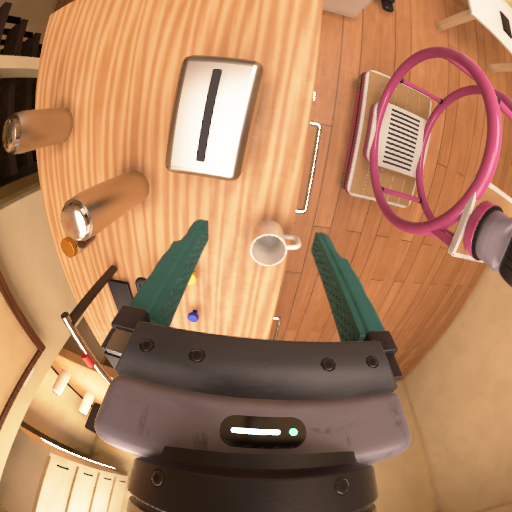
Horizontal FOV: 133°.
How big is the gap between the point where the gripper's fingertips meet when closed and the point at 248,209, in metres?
0.358

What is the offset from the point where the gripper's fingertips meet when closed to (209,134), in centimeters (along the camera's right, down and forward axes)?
(-7.9, -17.9, 14.5)

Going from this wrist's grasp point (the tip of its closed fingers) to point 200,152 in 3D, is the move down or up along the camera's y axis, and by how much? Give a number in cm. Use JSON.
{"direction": "up", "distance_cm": 15.2}

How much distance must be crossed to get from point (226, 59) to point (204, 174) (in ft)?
0.666

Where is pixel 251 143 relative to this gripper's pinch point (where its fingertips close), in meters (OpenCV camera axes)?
(-0.014, -0.226, 0.266)

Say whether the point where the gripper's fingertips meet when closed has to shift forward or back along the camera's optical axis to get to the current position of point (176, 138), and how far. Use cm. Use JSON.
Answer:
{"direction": "forward", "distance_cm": 14.7}

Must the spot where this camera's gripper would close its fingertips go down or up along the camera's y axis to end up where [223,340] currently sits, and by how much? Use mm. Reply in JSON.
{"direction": "down", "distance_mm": 40}

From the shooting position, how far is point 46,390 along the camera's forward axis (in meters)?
1.099

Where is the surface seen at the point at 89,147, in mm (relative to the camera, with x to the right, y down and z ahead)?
(-445, -290, 421)

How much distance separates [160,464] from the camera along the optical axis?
2.5 cm

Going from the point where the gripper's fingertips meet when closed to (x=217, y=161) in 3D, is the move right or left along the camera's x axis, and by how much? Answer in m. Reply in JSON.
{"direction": "left", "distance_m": 0.067}

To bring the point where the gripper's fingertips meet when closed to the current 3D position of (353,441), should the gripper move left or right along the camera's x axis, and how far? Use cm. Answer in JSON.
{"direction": "right", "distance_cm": 1.8}

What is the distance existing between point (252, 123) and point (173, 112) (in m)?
0.137

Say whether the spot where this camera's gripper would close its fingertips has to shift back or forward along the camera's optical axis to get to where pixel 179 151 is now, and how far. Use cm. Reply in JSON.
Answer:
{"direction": "forward", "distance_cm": 15.9}

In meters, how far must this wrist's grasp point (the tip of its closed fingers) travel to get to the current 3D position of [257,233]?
0.304

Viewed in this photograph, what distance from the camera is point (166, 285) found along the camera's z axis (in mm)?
94

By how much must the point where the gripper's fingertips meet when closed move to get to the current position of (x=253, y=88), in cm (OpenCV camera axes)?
(-0.8, -24.4, 10.7)

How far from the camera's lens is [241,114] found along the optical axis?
0.968 ft

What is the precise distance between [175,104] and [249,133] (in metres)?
0.136

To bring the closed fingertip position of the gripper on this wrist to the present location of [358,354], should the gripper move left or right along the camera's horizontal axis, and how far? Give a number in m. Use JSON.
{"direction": "right", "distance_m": 0.028}
